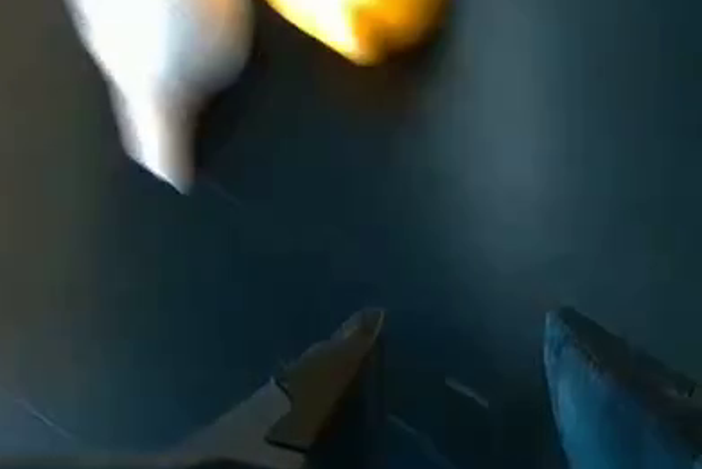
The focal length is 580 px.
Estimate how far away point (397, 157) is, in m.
0.171
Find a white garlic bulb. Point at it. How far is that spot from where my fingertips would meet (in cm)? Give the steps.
Where the fingertips would meet: at (474, 338), depth ≈ 11.0 cm
White garlic bulb: at (158, 0), depth ≈ 15.4 cm
Forward = object depth − fingertip depth = 15.4 − 11.0 = 4.4 cm
Right of the fingertips ≈ -8.0 cm
Down from the fingertips ≈ -8.2 cm
Total distance = √(forward² + right² + down²) = √(4.4² + (-8.0)² + (-8.2)²) = 12.3 cm
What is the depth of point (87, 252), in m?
0.174
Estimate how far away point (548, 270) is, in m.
0.163
